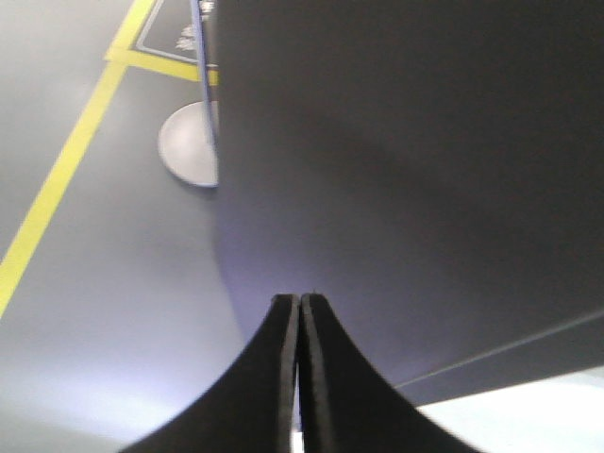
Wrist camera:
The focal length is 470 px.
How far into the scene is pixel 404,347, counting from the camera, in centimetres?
about 36.4 centimetres
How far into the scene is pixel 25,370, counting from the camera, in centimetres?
about 99.1 centimetres
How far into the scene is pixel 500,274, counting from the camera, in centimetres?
about 24.5 centimetres
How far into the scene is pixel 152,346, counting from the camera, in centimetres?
about 105.0 centimetres
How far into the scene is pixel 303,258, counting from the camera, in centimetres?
about 52.2 centimetres
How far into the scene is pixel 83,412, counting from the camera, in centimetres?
about 96.7 centimetres
